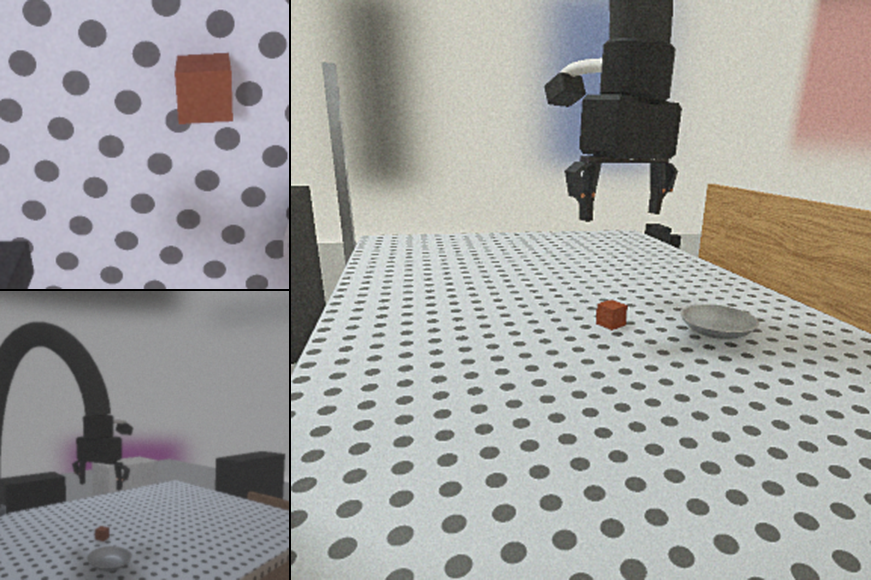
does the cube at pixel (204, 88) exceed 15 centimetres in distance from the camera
yes
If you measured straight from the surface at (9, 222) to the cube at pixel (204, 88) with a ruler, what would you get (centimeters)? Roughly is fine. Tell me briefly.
Close to 15 centimetres.
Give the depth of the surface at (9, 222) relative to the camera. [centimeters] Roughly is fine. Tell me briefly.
About 32 centimetres.
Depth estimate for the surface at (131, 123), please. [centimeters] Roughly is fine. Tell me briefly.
It's 28 centimetres away.
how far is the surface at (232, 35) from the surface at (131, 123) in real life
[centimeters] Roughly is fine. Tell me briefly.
That's roughly 7 centimetres.
